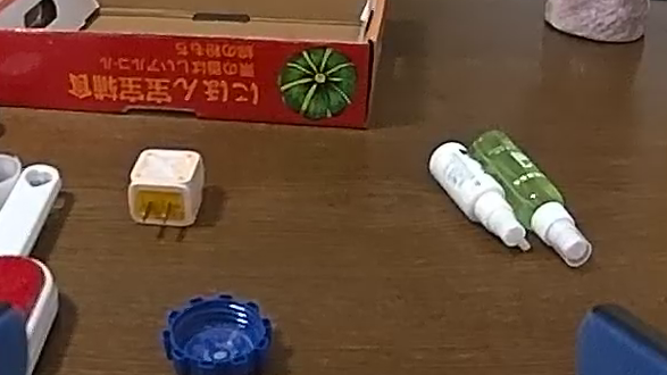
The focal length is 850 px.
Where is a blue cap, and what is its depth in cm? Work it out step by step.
Pixel: (217, 343)
Edges: (163, 340), (271, 340)
Apparent span = 271 - 163 = 108 px
Actual span ≈ 5.5 cm
Depth = focal length · actual span / apparent span = 850 · 5.5 / 108 = 43.3 cm
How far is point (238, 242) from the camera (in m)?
0.524
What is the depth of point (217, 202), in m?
0.564
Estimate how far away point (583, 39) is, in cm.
83.4
